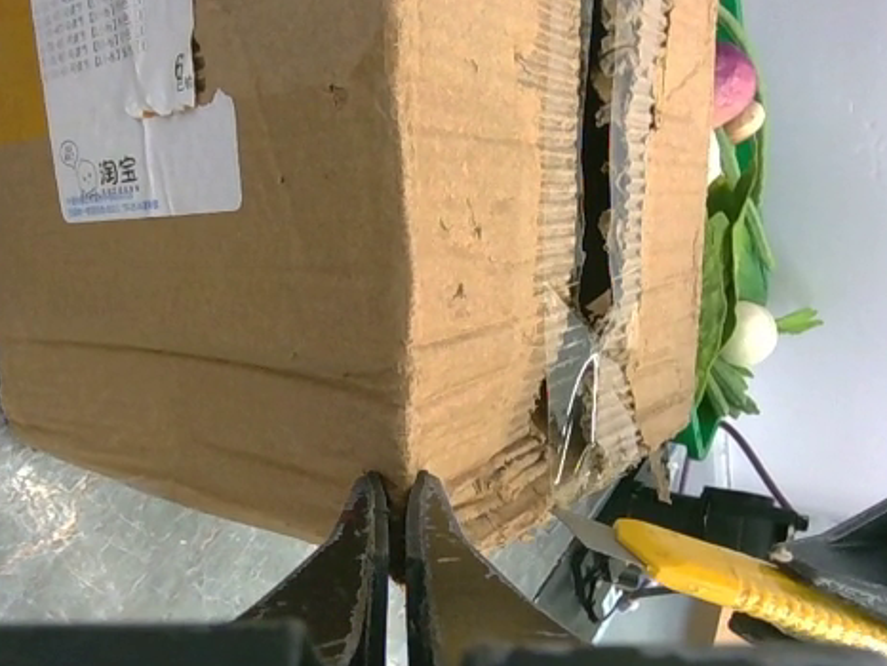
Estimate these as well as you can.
[request] In the picture, is moving to the box located at (276, 215) from the centre a move towards or away from the right edge? Return JSON.
[reply] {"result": "away from"}
[request] In a left-right mirrored copy of this photo, which side shows the box located at (276, 215), left or right? Return JSON.
[reply] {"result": "right"}
